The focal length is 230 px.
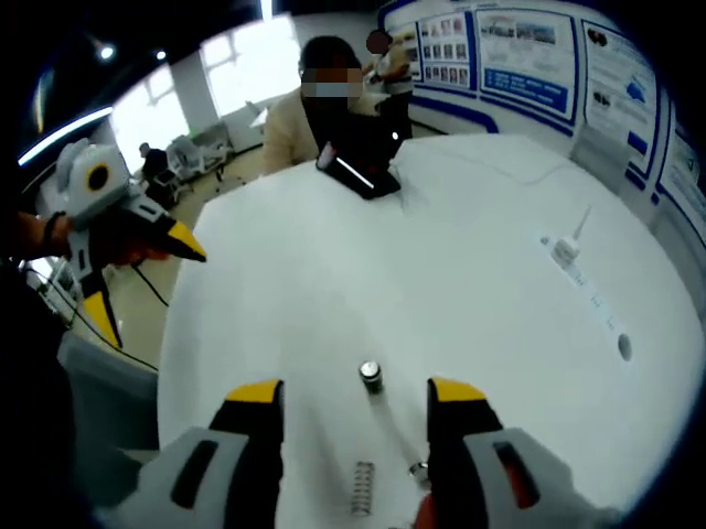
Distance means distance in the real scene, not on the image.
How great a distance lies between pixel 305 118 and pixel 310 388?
0.767 m

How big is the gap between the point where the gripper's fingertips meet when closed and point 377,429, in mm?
77

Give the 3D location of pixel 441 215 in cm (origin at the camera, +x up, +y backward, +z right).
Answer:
(8.7, -32.5, 12.8)

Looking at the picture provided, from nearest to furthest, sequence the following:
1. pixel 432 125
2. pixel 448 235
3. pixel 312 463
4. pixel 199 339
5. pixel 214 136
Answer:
pixel 312 463
pixel 199 339
pixel 448 235
pixel 432 125
pixel 214 136

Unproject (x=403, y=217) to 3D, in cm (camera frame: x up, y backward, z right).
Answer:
(8.3, -33.2, 6.9)

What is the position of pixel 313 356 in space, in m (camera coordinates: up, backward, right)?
(-0.081, -0.212, -0.042)

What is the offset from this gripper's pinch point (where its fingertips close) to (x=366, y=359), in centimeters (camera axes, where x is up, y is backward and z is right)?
(-1.8, -7.7, 0.5)

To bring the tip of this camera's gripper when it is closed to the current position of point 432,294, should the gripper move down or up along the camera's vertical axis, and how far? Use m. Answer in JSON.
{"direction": "up", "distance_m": 0.039}

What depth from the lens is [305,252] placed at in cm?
31.0

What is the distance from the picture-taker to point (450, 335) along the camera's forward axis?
206 millimetres

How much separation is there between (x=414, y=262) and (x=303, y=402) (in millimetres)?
196

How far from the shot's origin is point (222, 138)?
3.064m

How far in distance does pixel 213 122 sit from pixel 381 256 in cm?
440.1

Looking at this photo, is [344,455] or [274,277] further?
[274,277]

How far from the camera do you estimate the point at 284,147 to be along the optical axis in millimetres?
668

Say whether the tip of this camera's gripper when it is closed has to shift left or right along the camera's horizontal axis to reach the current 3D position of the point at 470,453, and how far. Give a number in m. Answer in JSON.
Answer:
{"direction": "right", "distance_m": 0.030}

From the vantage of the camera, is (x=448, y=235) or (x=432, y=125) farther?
(x=432, y=125)

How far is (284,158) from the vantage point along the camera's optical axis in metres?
0.688

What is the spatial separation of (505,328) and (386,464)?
171mm

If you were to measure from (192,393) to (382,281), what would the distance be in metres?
0.261

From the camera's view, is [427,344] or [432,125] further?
[432,125]

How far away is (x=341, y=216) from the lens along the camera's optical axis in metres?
0.352

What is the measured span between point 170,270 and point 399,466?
89.41 inches

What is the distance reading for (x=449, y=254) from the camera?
0.273 m

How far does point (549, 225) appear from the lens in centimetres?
28.4

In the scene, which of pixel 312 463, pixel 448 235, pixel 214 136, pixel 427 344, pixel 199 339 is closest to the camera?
pixel 312 463

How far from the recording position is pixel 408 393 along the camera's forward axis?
0.176 metres
